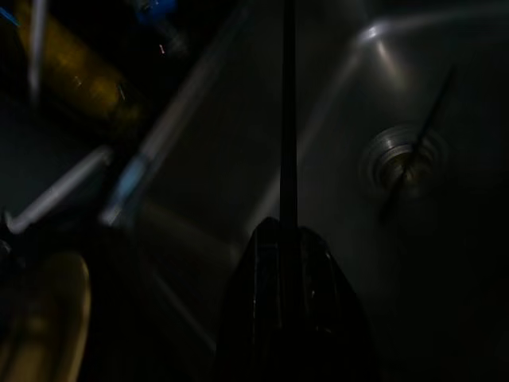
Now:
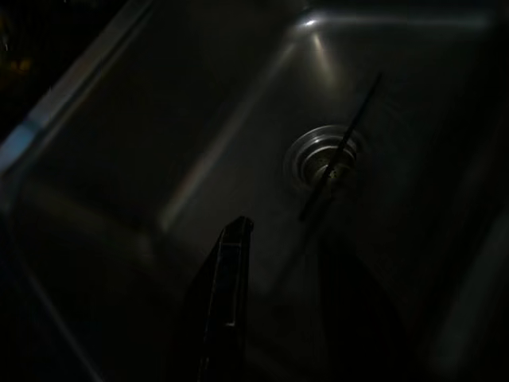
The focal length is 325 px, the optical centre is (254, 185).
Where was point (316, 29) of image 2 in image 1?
[379, 36]
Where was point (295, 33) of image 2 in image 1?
[358, 44]
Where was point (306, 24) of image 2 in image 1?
[369, 34]
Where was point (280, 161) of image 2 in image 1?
[352, 168]
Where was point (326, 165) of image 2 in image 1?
[401, 167]
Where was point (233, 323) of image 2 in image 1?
on the gripper
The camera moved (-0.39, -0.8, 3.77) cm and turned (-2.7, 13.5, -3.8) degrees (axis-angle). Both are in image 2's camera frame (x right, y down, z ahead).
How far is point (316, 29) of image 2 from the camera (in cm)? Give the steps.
Same point in image 1: (379, 36)
Lens distortion: small
Without the rotation = (379, 36) rotated by (2.7, -13.5, 3.8) degrees = (308, 33)
Shift in x = 308 - 316 = -8 px, too small to triangulate
Depth ≈ 47.2 cm
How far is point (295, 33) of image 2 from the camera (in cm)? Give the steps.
Same point in image 1: (358, 44)
Lens distortion: small
Without the rotation = (358, 44) rotated by (2.7, -13.5, 3.8) degrees = (289, 37)
Shift in x = 289 - 295 = -6 px, too small to triangulate
Depth ≈ 47.4 cm
